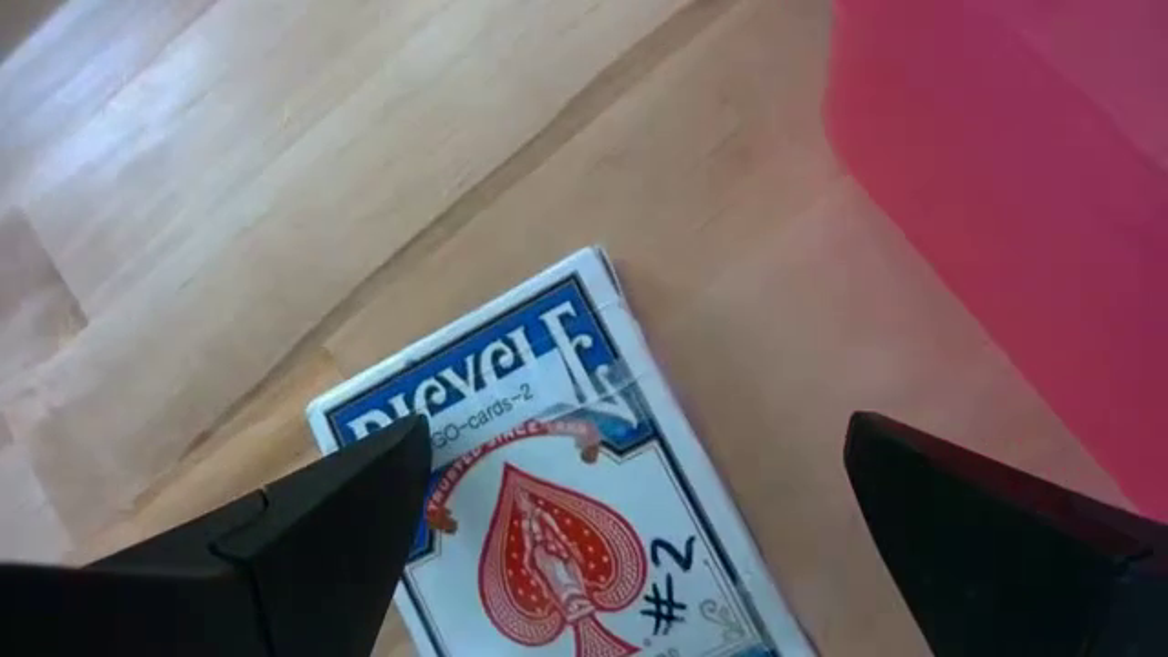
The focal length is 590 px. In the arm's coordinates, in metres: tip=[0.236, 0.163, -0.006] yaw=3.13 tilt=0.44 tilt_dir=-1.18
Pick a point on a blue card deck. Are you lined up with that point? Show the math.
Blue card deck: at (546, 493)
Going straight down, the gripper lands at: (643, 437)
Offset right in the picture: about -0.017 m
Offset up in the picture: about -0.009 m
Picture right, in the arm's axes = (cos(yaw), sin(yaw)) = (cos(3.13), sin(3.13)) = (-1.000, 0.012)
Picture up, in the arm's axes = (-sin(yaw), cos(yaw)) = (-0.012, -1.000)
Move = offset right * picture right + offset up * picture up = -0.017 * (-1.000, 0.012) + (-0.009) * (-0.012, -1.000) = (0.017, 0.009) m
New position = tip + move = (0.236, 0.163) + (0.017, 0.009) = (0.253, 0.172) m
Length of the move = sqrt(0.017^2 + 0.009^2) = 0.019 m
Lined up (within 0.02 m)? 0.019 < 0.02, so yes
